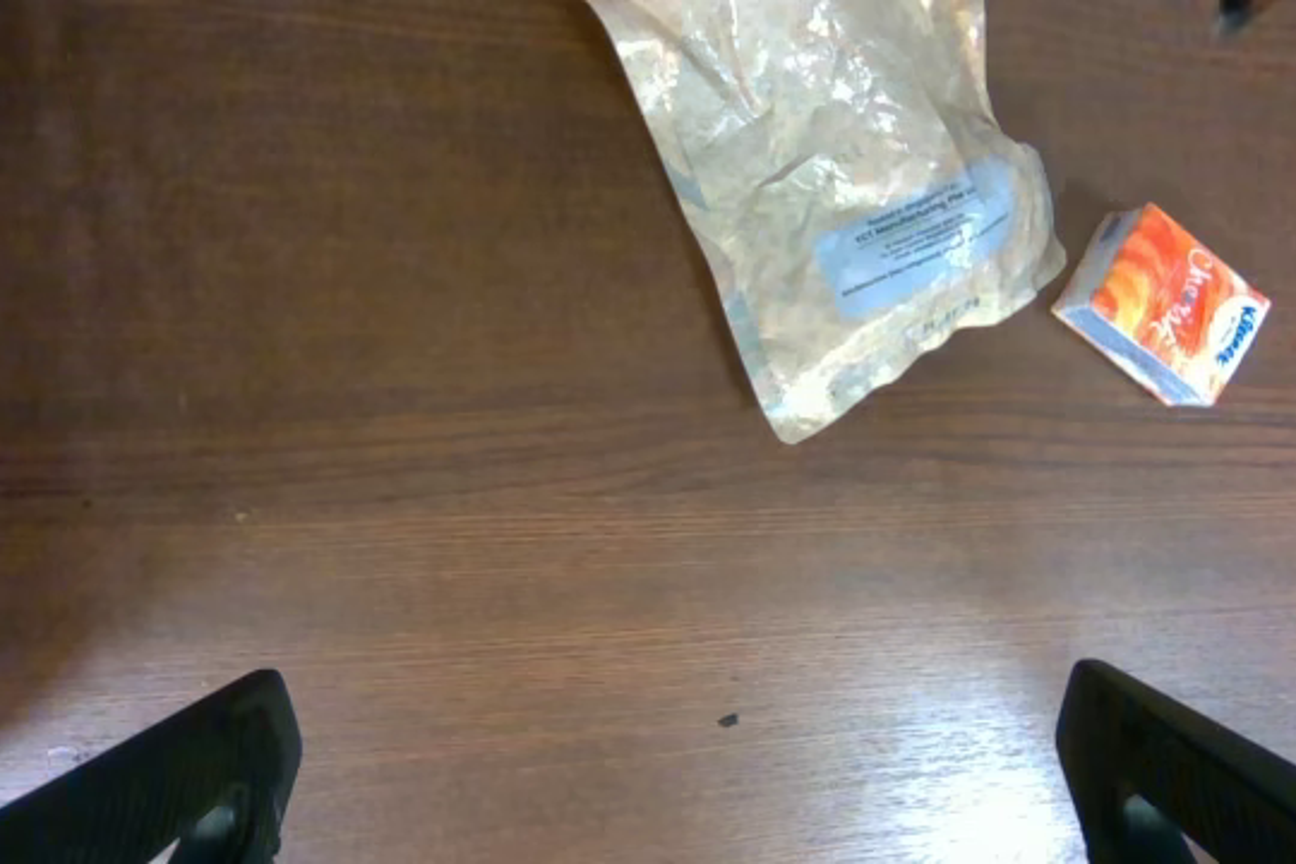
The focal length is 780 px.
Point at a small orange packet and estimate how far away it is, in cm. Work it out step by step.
Position in the image: (1158, 303)
Edge pixels: (1089, 247), (1234, 365)
Span in pixels = √((1234 − 1089)² + (365 − 247)²) = 187 px
Physical span ≈ 7.6 cm
Distance from the camera = focal length × physical span ÷ span in pixels = 780 × 7.6 ÷ 187 = 31.7 cm
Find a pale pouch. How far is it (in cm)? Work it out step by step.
Position in the image: (860, 190)
Edge pixels: (689, 223), (988, 97)
Span in pixels = √((988 − 689)² + (223 − 97)²) = 324 px
Physical span ≈ 12.6 cm
Distance from the camera = focal length × physical span ÷ span in pixels = 780 × 12.6 ÷ 324 = 30.3 cm
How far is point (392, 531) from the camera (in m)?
0.29
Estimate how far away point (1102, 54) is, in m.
0.33
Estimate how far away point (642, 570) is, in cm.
31.2
